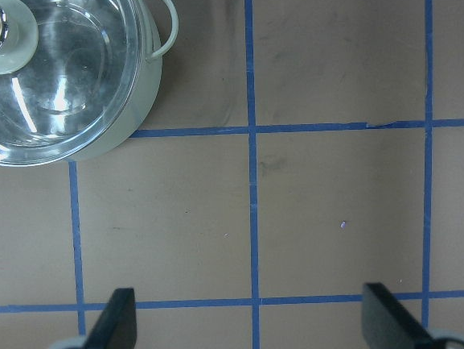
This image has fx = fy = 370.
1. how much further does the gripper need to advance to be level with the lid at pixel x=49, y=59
about 23.8 centimeters
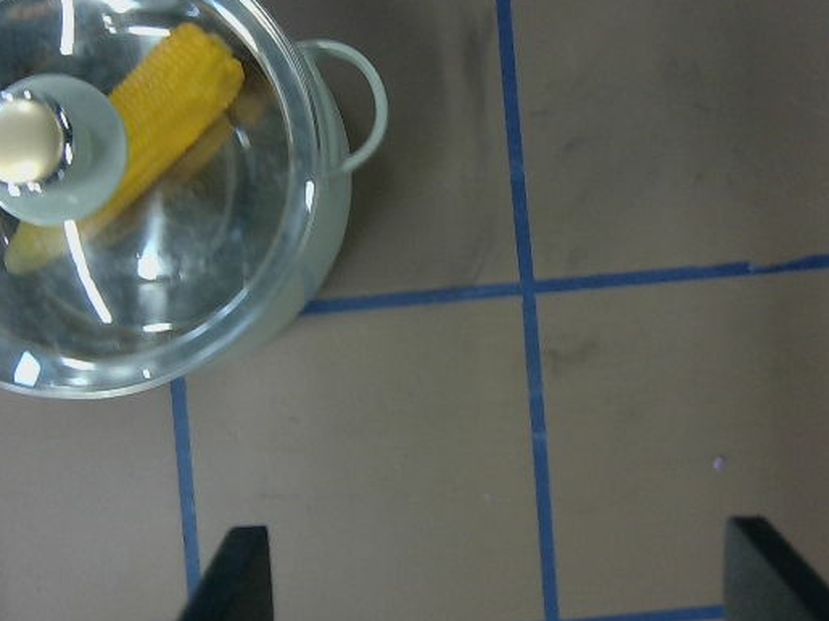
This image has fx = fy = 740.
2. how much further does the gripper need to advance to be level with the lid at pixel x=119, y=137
about 19.1 centimeters
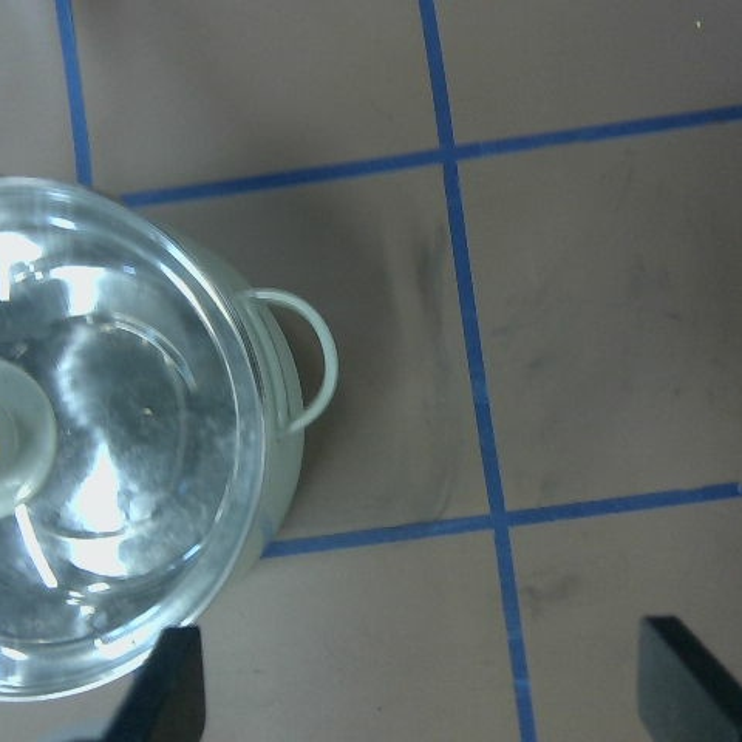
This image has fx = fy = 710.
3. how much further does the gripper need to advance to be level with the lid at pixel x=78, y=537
about 24.9 centimeters
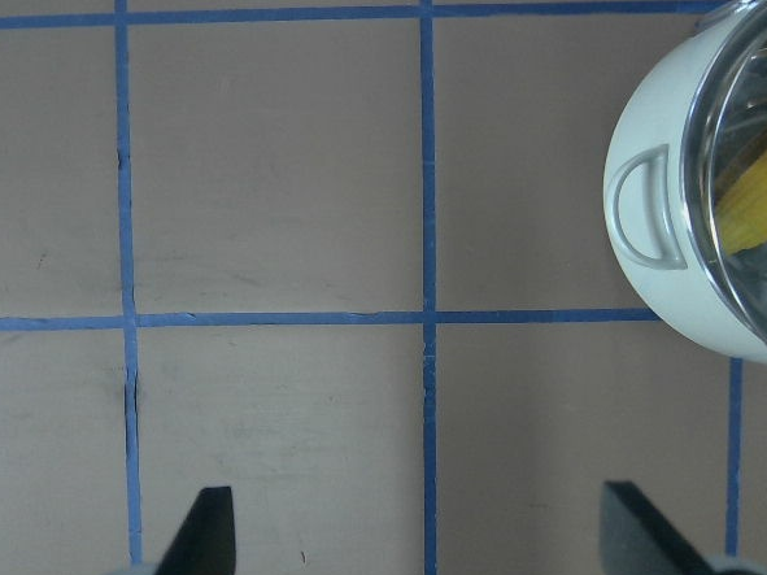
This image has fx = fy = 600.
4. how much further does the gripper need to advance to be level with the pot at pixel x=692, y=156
about 18.2 centimeters
